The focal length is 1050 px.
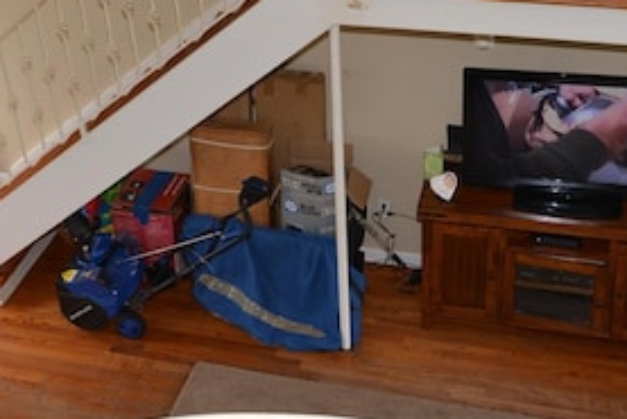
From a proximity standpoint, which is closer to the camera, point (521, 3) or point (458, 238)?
point (521, 3)

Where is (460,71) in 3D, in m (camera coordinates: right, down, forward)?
(0.81, -0.76, 5.75)

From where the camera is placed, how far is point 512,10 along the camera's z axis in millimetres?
4334

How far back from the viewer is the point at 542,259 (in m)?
5.59

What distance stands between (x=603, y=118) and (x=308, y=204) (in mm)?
1675

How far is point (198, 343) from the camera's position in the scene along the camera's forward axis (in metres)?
5.89

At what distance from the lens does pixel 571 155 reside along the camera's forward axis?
5600 mm

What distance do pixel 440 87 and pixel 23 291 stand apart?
276cm

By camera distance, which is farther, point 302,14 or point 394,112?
point 394,112

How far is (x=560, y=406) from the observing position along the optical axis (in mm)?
5456

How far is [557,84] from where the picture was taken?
543 cm

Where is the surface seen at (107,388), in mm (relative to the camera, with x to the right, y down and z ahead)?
(-1087, 935, 5636)

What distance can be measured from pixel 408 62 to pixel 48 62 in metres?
2.11

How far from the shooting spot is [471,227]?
18.5 feet

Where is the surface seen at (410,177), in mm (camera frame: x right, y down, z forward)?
(569, -189, 6201)

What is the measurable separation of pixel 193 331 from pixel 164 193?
2.72 ft

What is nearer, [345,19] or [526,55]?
[345,19]

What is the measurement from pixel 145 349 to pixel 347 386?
3.74 ft

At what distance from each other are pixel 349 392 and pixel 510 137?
158 centimetres

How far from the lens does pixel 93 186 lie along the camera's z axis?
563 centimetres

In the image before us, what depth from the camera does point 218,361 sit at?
227 inches
